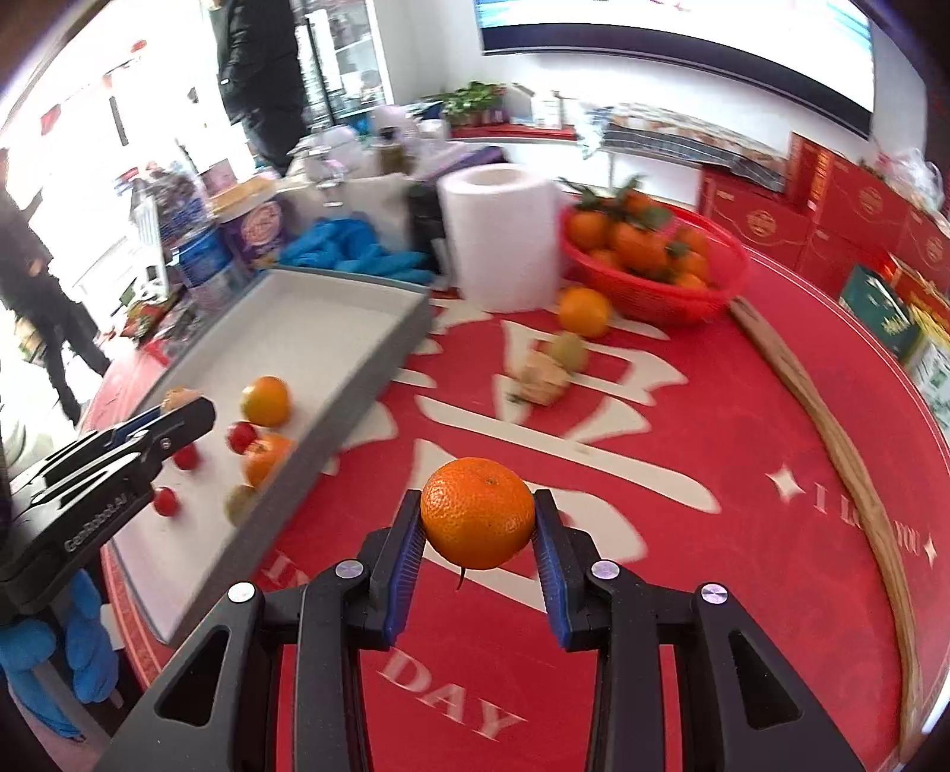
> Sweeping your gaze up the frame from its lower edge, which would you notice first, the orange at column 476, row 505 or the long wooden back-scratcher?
The orange.
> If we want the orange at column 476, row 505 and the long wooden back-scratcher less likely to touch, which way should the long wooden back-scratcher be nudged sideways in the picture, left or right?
Right.
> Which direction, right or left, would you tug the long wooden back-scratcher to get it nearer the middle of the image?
Left.
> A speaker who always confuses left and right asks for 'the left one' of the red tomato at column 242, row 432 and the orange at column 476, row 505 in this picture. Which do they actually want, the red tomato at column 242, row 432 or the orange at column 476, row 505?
The orange.
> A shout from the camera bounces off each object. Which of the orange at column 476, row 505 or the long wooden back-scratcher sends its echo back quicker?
The orange.
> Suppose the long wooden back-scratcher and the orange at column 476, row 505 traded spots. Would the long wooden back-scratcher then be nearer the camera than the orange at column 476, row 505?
Yes.
